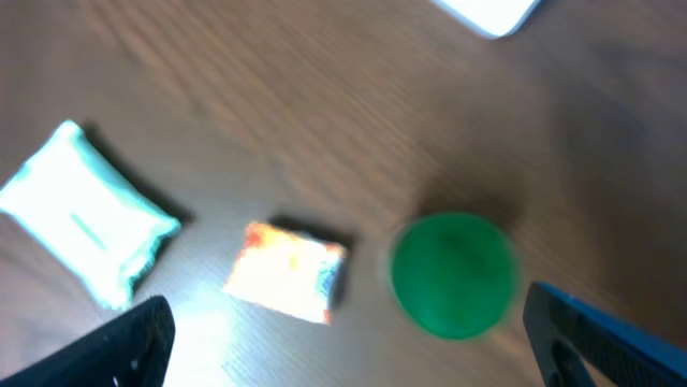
**Question:** Does dragging the pale blue wipes pack leftward take it away from the middle of the image?
A. no B. yes
**Answer:** B.

**Question:** From the camera's view, which of the two is not the leftmost: the orange packet at (287, 272) or the green-lidded jar?
A. the green-lidded jar B. the orange packet
**Answer:** A.

**Question:** Stitching this image onto the left end of a panorama, would the pale blue wipes pack sit nearer the stitch line than the far edge?
A. yes B. no
**Answer:** B.

**Question:** Which side of the photo, top or bottom, should a crop start from so that the green-lidded jar disappears before the pale blue wipes pack?
A. top B. bottom
**Answer:** B.

**Question:** Suppose a robot labels objects in order along a horizontal pass, and the green-lidded jar gets a later label than the orange packet at (287, 272). Did it start at the left or right?
A. right B. left
**Answer:** B.

